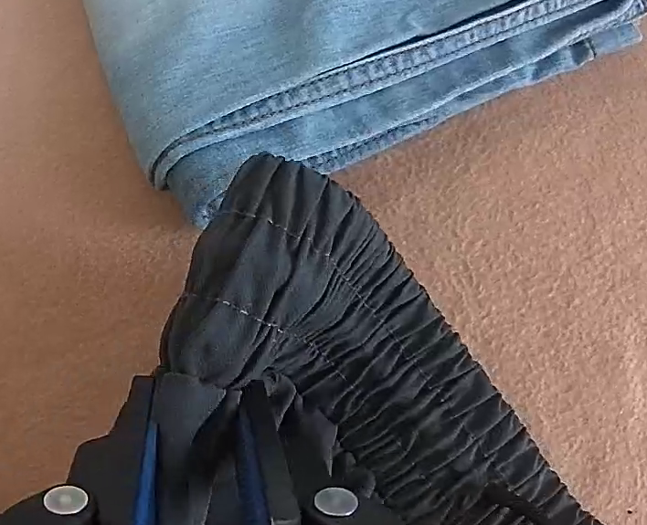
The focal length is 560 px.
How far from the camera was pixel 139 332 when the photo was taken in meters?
0.178

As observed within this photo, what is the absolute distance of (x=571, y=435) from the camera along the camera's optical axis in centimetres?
16.3

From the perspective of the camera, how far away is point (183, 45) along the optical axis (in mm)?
180

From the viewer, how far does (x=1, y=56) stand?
0.229m

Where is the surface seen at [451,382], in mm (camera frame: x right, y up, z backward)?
(34, -31, -143)

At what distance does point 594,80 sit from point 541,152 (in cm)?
4.7

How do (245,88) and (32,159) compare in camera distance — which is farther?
(32,159)

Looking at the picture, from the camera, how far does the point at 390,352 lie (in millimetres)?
142

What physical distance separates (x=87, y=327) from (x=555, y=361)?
15.6 cm

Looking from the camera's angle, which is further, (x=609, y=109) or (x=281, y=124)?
(x=609, y=109)

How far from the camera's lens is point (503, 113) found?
0.659 ft

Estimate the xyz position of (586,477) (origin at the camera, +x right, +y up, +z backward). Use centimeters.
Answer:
(8.7, -6.7, -15.8)

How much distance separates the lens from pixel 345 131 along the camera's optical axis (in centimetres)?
17.6

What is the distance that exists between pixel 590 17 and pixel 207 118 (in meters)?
0.150

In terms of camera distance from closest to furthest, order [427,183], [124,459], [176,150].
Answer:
1. [124,459]
2. [176,150]
3. [427,183]

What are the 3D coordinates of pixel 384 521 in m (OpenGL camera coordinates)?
(0.011, -0.038, -0.077)

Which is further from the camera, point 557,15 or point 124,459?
point 557,15

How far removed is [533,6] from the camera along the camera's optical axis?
17.5cm

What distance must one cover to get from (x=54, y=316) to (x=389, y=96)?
13.7cm

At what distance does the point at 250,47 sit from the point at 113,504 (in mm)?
149

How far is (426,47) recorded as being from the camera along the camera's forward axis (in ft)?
0.572

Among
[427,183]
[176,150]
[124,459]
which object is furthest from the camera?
[427,183]

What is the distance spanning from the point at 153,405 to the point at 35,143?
15.5cm
